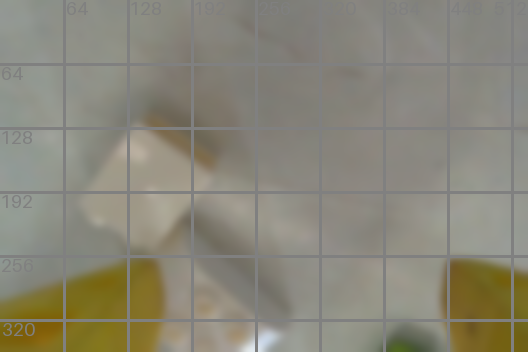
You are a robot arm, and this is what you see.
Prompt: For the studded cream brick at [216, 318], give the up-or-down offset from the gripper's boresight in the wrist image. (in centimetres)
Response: Down: 7 cm

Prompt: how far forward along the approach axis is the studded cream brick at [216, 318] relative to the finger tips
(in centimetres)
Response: ~4 cm

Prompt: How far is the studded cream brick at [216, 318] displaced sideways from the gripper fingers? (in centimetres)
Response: Left: 3 cm

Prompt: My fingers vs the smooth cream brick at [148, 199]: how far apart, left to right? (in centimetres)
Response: Left: 5 cm

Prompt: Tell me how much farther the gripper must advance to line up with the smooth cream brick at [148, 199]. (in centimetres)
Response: ~6 cm

